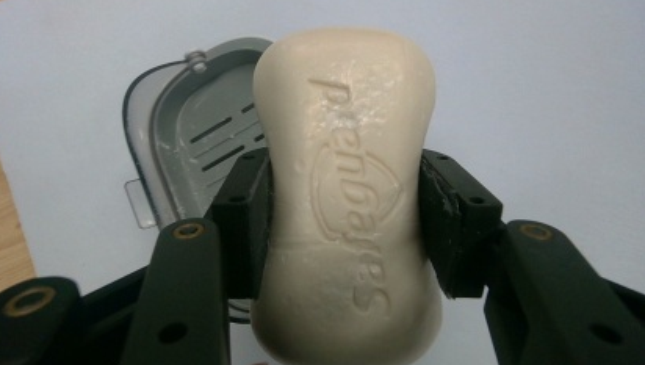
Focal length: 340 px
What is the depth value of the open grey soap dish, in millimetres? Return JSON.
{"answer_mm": 173}
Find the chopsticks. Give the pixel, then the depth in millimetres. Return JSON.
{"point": null, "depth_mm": null}
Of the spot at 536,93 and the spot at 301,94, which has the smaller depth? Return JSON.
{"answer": "spot at 301,94"}
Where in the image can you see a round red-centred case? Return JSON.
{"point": null}
